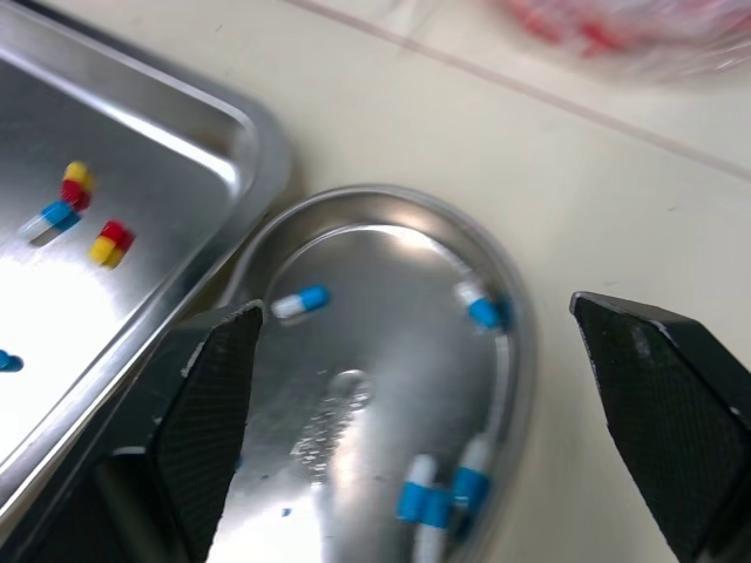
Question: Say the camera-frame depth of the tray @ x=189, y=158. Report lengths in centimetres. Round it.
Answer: Somewhere near 22cm.

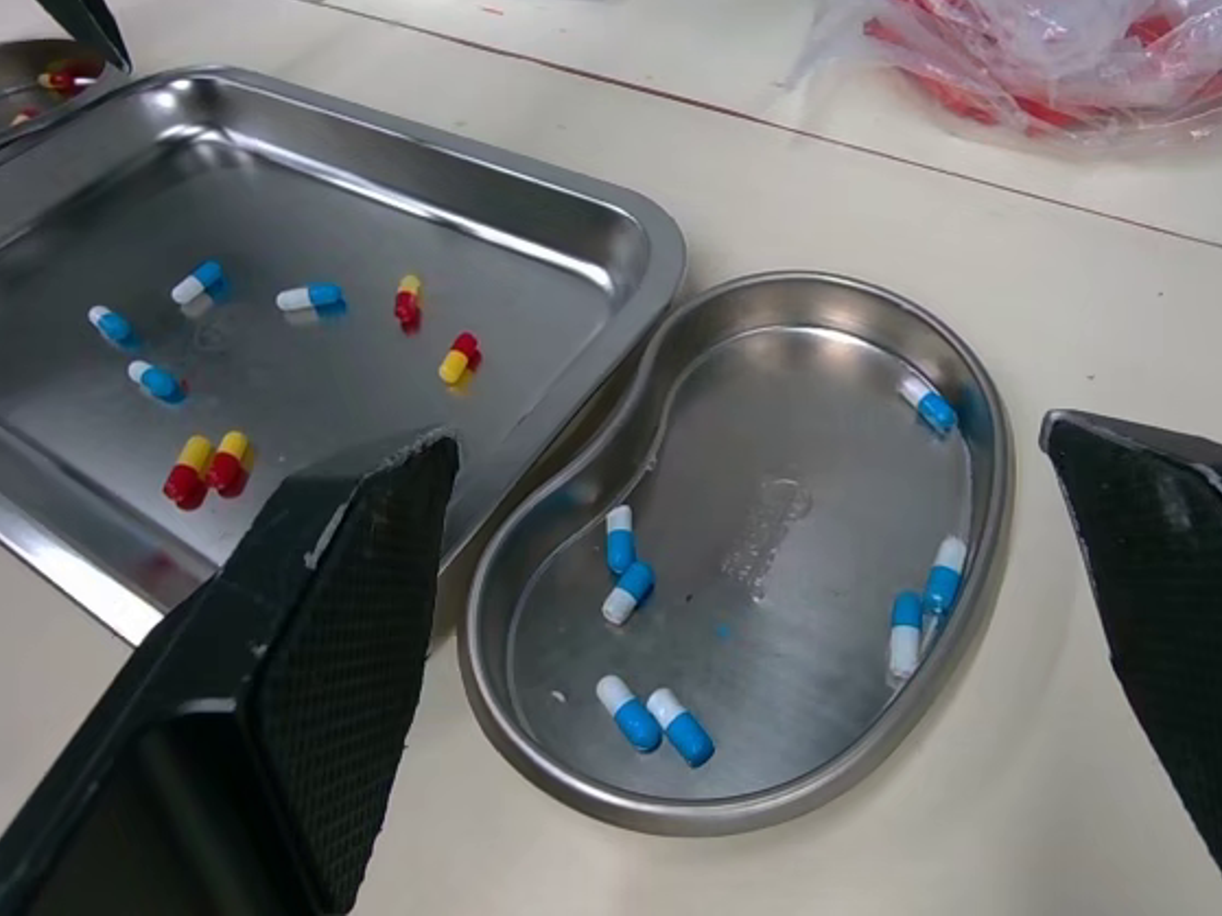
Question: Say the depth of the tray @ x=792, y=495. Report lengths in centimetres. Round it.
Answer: Somewhere near 25cm.

